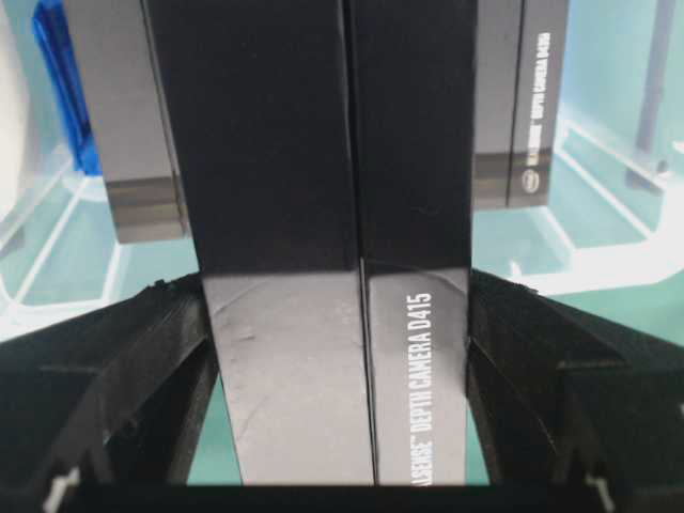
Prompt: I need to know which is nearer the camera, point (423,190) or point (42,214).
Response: point (423,190)

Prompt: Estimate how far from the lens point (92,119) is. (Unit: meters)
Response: approx. 0.295 m

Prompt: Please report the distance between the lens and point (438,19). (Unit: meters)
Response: approx. 0.112 m

